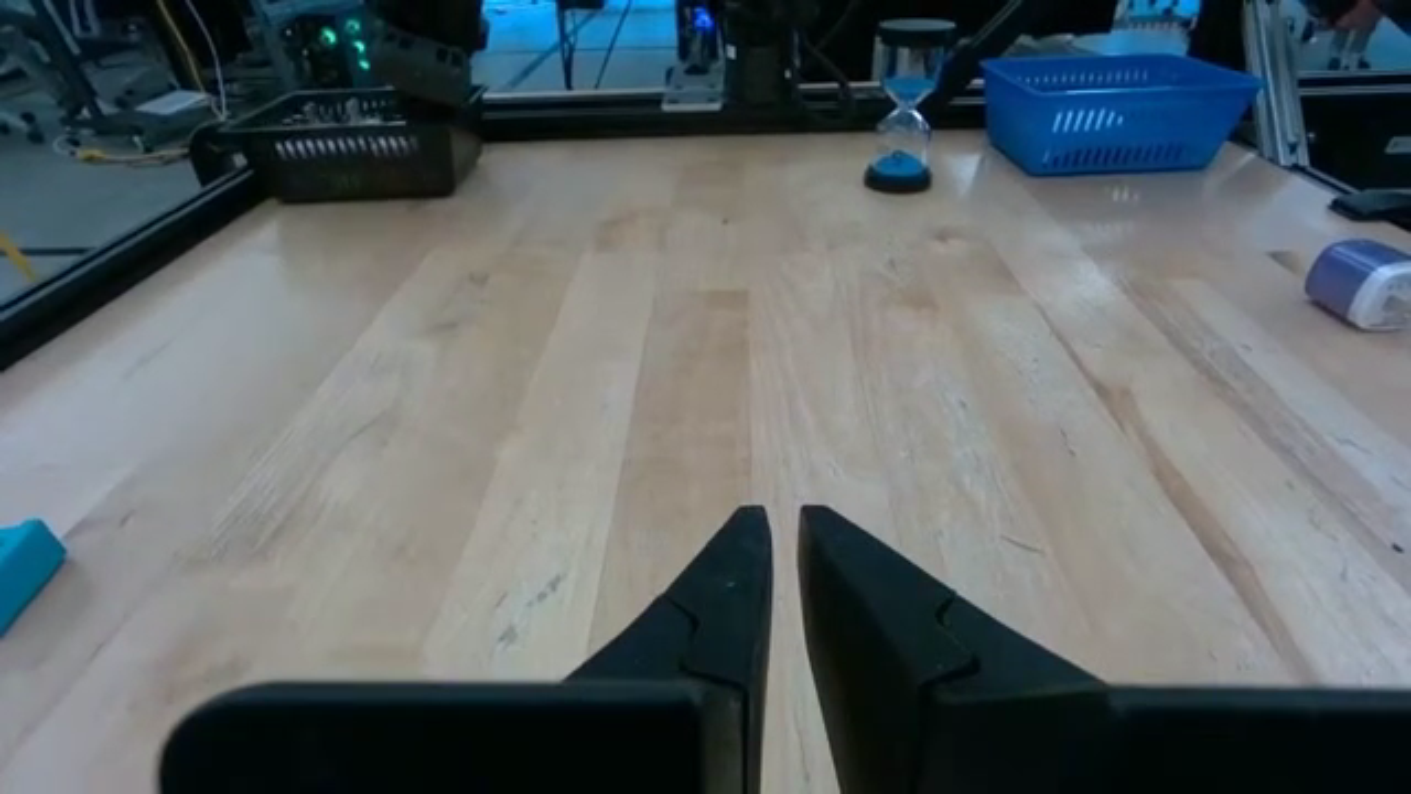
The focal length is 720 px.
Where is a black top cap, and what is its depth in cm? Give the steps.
Location: (898, 31)
Edge pixels: (878, 33), (957, 33)
Size in the image = 957 - 878 = 79 px
Real size ≈ 4.8 cm
Depth = focal length × real size / size in the image = 720 × 4.8 / 79 = 43.7 cm
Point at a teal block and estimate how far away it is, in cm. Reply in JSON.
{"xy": [40, 548], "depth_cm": 22.2}
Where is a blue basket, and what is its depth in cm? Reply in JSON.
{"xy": [1105, 113], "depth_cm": 46.1}
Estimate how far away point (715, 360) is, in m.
0.317
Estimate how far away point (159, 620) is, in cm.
21.0
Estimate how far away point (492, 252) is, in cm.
41.9
